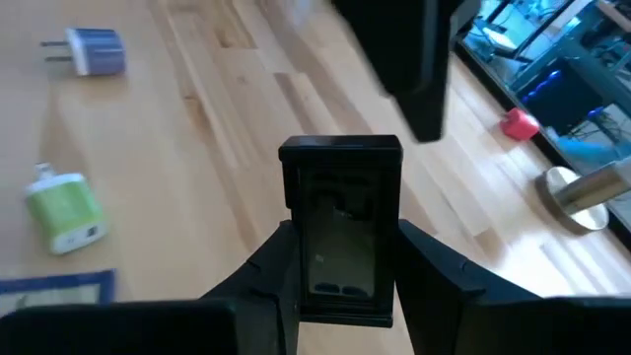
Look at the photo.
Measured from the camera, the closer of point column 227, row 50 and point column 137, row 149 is point column 137, row 149.
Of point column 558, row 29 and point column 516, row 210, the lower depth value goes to point column 516, row 210.
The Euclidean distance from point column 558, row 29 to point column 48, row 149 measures 3553 mm.
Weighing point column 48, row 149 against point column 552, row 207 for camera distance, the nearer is point column 48, row 149.
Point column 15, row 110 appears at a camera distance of 219 mm.
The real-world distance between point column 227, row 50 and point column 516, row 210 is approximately 390 mm.
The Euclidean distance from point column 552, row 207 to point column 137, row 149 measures 483 mm.
